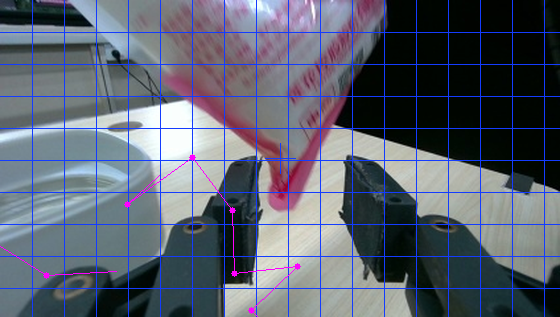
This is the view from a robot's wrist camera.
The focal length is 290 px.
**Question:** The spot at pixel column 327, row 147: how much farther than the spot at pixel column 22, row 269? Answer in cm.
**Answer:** roughly 31.6 centimetres

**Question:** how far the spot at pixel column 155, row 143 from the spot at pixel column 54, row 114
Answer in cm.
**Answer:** roughly 132.1 centimetres

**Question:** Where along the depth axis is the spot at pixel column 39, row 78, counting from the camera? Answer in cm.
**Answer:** roughly 125.3 centimetres

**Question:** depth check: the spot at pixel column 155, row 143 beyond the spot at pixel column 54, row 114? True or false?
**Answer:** false

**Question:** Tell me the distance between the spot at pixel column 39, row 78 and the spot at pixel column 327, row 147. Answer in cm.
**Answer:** roughly 145.4 centimetres

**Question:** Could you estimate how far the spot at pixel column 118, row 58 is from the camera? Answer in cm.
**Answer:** roughly 142.7 centimetres

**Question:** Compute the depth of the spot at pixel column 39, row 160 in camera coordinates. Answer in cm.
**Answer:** roughly 12.5 centimetres

